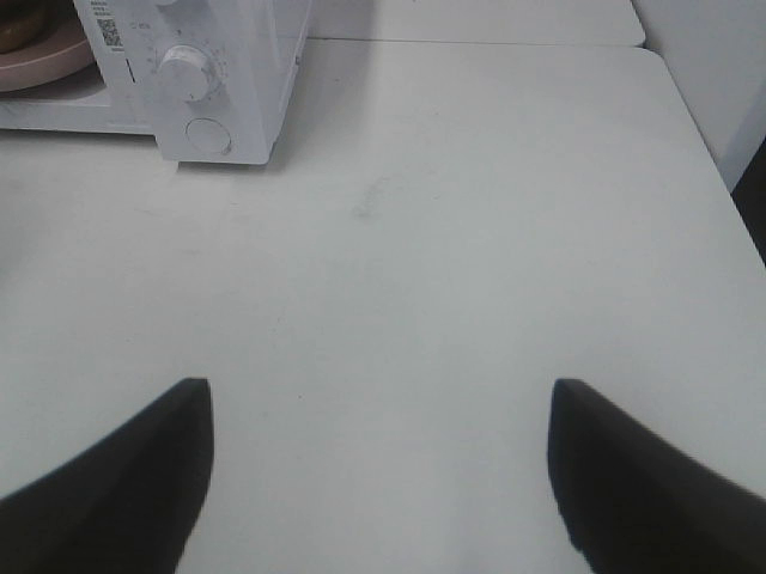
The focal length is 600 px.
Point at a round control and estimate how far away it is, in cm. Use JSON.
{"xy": [187, 71], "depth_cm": 43.7}
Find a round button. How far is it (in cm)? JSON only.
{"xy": [208, 136], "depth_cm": 50.1}
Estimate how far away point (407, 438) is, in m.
0.369
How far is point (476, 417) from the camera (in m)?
0.378
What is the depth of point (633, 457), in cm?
8.8
